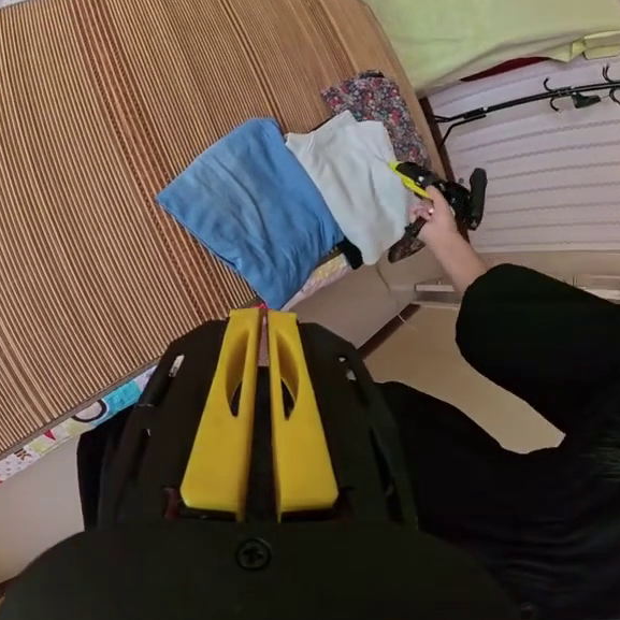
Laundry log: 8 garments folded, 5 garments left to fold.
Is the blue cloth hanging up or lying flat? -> Lying flat
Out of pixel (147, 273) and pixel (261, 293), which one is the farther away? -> Pixel (261, 293)
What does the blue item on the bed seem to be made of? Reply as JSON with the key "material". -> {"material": "fabric"}
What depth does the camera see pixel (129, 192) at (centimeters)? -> 44.5 cm
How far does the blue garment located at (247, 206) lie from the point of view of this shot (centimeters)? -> 55.3 cm
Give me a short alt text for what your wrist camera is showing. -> A person in black holds a yellow and black gripper beside cloth items laid on a striped brown bed mat.
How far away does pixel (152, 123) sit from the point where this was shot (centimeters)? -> 44.7 cm
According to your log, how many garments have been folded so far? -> 8 garments
